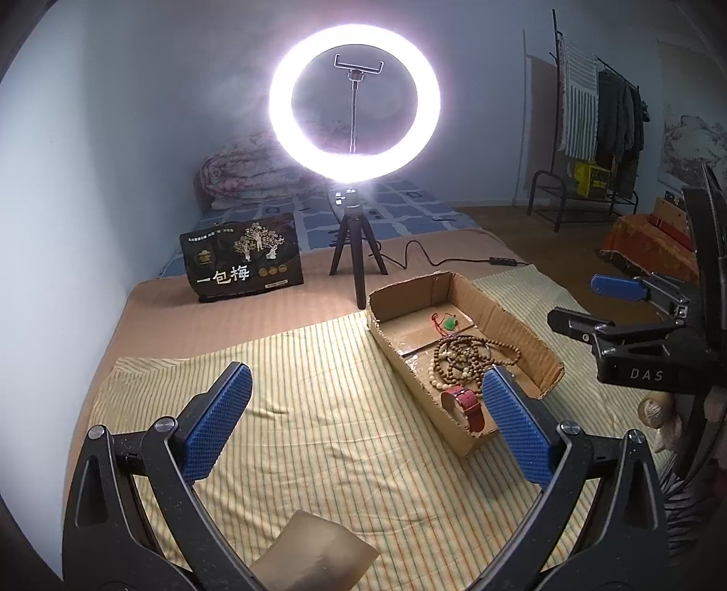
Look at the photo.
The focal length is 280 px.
- camera range to pixel [455, 362] (cm): 35.3
- pixel [285, 445] distance to camera (cm): 27.8
- pixel [496, 103] range from camera (cm): 154.3
- pixel [312, 167] depth estimate (cm): 41.1
- pixel [567, 257] vs pixel [140, 282] nearer: pixel [140, 282]
